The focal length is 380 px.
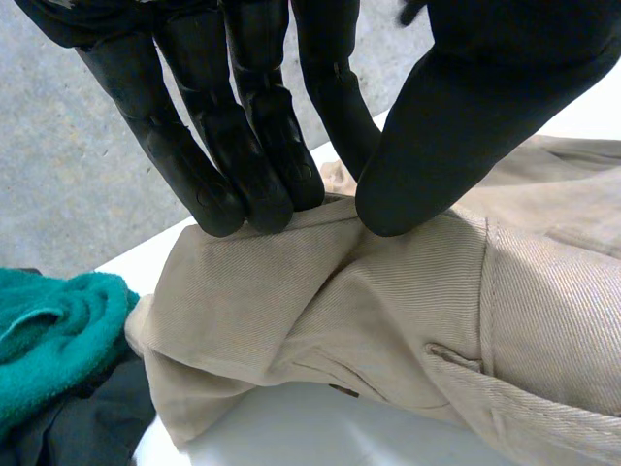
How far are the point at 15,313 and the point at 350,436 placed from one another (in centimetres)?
29.1

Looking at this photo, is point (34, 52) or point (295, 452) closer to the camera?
point (295, 452)

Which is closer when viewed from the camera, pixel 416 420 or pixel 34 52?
pixel 416 420

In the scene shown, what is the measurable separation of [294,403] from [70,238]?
0.53m

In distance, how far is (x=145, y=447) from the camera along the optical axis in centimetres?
24.9

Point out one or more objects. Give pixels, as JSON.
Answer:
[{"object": "beige cloth", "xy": [320, 290]}]

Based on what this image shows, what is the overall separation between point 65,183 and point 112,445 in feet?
1.53

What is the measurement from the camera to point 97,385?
0.944 ft

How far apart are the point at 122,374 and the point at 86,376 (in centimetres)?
2.4

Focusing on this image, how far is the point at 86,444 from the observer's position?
0.23 m

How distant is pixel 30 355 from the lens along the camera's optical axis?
0.878 ft

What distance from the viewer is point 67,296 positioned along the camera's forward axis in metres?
0.33

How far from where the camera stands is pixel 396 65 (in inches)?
29.63

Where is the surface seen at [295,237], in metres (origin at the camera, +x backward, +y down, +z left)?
(-0.139, 0.000, 0.006)

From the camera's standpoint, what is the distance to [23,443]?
247 millimetres

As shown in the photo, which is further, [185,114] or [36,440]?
[185,114]

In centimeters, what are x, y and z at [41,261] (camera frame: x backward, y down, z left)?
(-58.8, 4.0, 42.1)

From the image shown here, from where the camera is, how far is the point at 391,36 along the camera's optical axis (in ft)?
2.39
